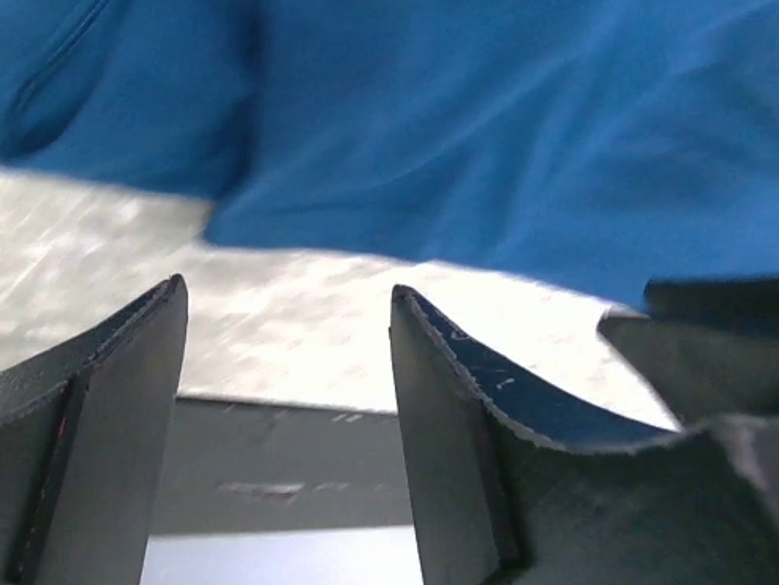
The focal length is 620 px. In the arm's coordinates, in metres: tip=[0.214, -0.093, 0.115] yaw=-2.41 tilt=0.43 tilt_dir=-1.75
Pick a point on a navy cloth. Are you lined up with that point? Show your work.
Navy cloth: at (520, 56)
Where the gripper would land: (215, 138)
Offset right in the image ≈ 0.119 m
Offset up in the image ≈ 0.017 m
Image right, in the arm's axes = (cos(yaw), sin(yaw)) = (cos(-2.41), sin(-2.41)) = (-0.744, -0.668)
Image up, in the arm's axes = (-sin(yaw), cos(yaw)) = (0.668, -0.744)
Move = offset right × image right + offset up × image up = 0.119 × (-0.744, -0.668) + 0.017 × (0.668, -0.744) = (-0.077, -0.092) m
Goal = tip + move = (0.214, -0.093) + (-0.077, -0.092) = (0.137, -0.185) m
Distance to move = √((-0.077)² + (-0.092)²) = 0.120 m
Lined up (within 0.02 m)? 0.120 ≥ 0.02, so no
